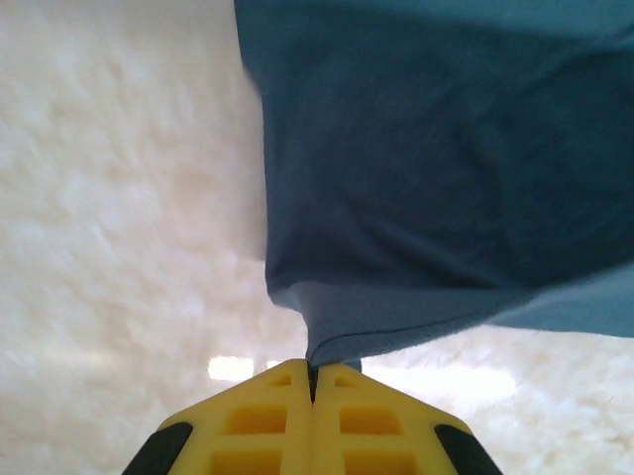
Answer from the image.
camera to pixel column 123, row 176 distance pls
Measure in inches. Answer in a sentence. -> I'd say 10.4 inches.
Estimate the distance from the camera to pixel column 145, row 276. Measure in inches. Answer in a sentence. -> The depth is 10.8 inches.
In three-dimensional space, how far apart are pixel column 322, row 372 and pixel column 578, row 249? Measure in inches. Tell me briefly. -> Just about 11.2 inches.
Judging by depth only, is pixel column 322, row 372 nearer to the viewer than pixel column 196, row 189? (Y/N) -> Y
